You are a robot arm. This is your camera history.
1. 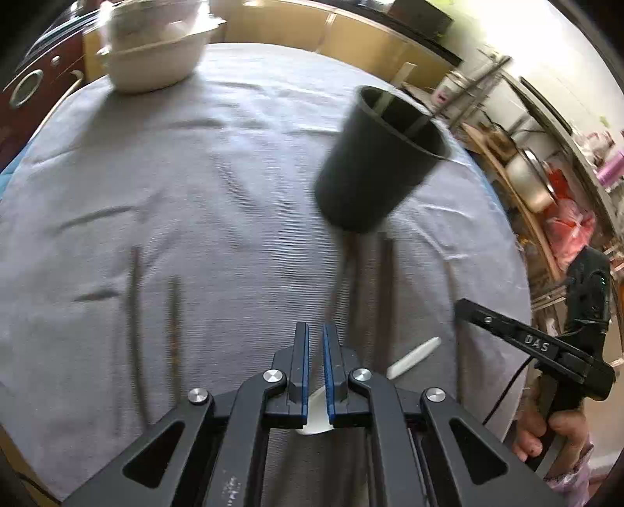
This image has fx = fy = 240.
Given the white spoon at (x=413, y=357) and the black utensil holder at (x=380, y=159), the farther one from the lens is the white spoon.
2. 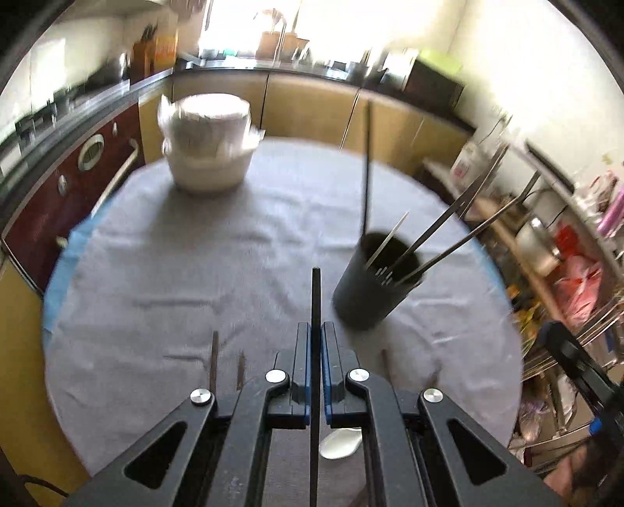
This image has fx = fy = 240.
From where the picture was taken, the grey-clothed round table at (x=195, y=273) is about eleven inches away.
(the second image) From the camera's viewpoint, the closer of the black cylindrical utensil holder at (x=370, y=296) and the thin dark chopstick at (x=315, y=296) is the thin dark chopstick.
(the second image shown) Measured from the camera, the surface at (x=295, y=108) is thirty-six inches away.
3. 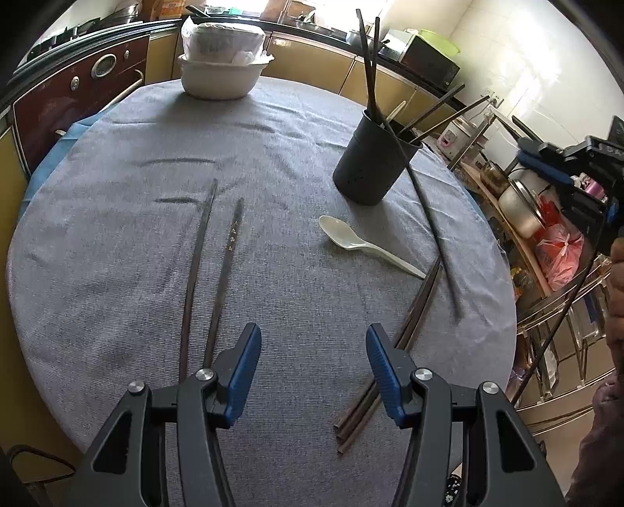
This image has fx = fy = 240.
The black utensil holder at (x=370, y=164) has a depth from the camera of ten inches.
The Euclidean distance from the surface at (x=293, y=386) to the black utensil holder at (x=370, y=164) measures nine inches.
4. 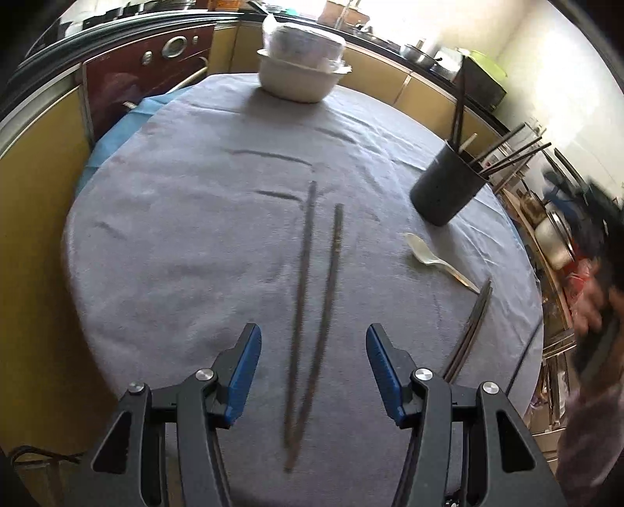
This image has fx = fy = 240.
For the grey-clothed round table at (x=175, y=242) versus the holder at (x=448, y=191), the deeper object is the holder.
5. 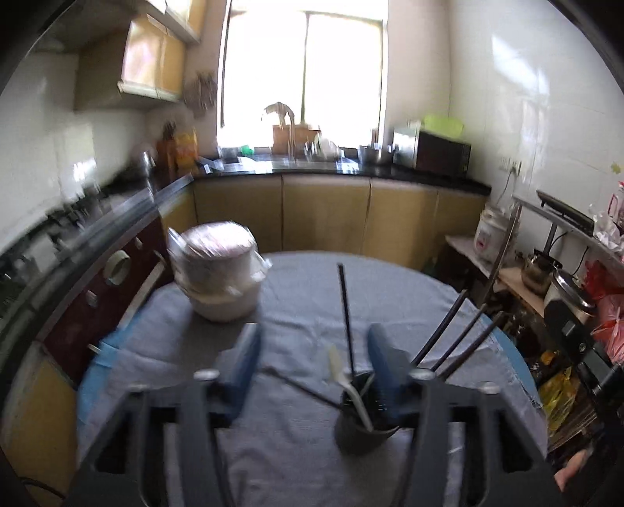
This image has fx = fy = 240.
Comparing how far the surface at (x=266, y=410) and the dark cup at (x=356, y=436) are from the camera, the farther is the surface at (x=266, y=410).
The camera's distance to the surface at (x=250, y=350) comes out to four inches.
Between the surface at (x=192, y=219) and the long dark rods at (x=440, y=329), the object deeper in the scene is the surface at (x=192, y=219).
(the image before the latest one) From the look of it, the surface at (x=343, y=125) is fifteen inches from the camera.
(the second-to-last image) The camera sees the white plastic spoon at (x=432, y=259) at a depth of ten inches.
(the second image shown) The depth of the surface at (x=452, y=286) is fifteen inches.
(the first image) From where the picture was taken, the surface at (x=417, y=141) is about seven inches away.
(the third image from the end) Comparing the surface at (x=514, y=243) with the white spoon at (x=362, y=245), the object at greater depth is the surface at (x=514, y=243).
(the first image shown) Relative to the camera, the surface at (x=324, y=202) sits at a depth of eight inches.
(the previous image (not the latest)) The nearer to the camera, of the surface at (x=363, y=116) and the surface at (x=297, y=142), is the surface at (x=297, y=142).
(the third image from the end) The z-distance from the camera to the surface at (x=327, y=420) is six inches.
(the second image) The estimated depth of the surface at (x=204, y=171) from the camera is thirteen inches.
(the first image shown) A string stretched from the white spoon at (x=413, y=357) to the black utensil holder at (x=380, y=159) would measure six inches.
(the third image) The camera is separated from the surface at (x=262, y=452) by five inches.
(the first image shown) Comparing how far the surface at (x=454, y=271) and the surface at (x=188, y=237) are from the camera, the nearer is the surface at (x=188, y=237).
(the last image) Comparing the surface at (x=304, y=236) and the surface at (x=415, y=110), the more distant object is the surface at (x=415, y=110).
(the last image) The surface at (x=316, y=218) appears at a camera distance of forty-five inches.
